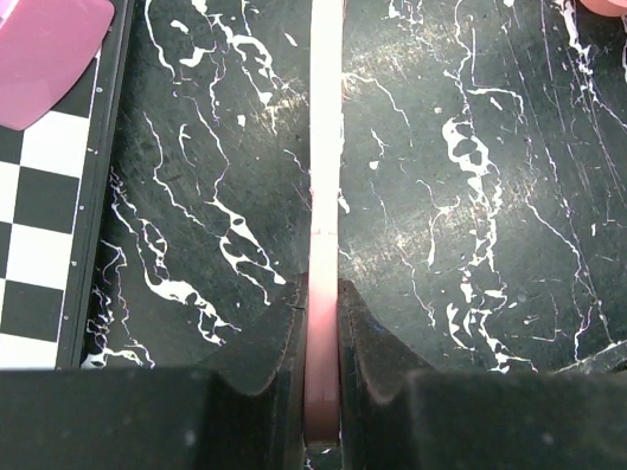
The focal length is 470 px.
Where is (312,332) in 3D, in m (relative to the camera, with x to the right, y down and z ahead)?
(0.000, 0.025, 0.119)

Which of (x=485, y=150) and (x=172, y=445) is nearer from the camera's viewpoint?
(x=172, y=445)

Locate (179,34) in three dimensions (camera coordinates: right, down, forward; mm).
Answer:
(-84, -125, 291)

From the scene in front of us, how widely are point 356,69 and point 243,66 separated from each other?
0.072 m

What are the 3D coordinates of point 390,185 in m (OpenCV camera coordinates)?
(0.052, -0.033, 0.310)

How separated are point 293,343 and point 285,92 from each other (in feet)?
0.772

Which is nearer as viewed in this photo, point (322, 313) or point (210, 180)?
point (322, 313)

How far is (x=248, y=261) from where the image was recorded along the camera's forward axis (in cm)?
31.5

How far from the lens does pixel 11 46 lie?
0.716 ft

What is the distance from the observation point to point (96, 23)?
0.257 meters

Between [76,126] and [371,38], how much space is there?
18.9 cm

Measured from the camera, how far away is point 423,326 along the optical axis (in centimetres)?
32.6

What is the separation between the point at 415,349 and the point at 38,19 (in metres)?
0.295

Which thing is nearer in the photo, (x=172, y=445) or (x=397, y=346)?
(x=172, y=445)

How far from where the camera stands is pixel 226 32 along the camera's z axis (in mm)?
291

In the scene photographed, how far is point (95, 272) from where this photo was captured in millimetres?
313

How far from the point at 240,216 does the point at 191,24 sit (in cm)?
12.4

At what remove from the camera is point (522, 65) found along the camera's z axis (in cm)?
30.0

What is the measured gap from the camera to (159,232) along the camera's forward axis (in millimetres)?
310

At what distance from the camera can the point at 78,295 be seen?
29.3cm

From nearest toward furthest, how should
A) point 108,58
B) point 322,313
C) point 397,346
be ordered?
point 397,346 → point 322,313 → point 108,58

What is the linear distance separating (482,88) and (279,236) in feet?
0.548

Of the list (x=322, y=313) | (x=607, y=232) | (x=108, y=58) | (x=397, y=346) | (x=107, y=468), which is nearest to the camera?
(x=107, y=468)
